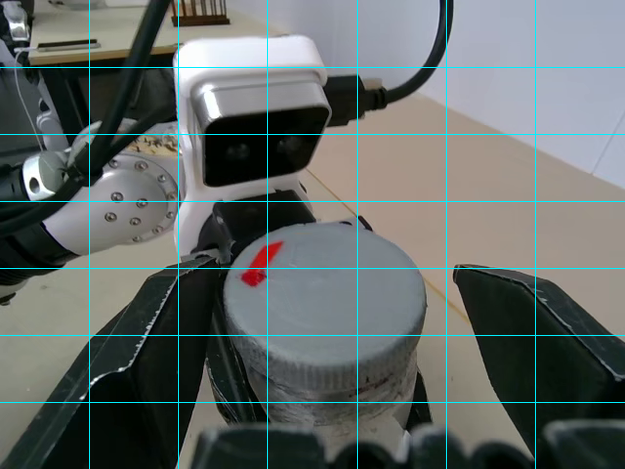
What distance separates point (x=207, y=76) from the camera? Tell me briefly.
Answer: It's roughly 10.9 centimeters from the lens.
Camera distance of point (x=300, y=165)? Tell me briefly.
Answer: That's 14.5 centimeters.
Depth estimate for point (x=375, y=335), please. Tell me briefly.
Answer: That's 8.0 centimeters.
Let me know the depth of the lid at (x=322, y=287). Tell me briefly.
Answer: It's roughly 9.0 centimeters from the lens.
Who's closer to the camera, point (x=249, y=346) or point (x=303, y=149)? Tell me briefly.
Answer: The nearer one is point (x=249, y=346).
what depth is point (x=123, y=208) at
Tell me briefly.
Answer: I'd estimate 20.8 centimeters.
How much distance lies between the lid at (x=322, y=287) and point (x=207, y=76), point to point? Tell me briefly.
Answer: Around 6.8 centimeters.
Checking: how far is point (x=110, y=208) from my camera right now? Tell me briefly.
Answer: Somewhere near 20.5 centimeters.
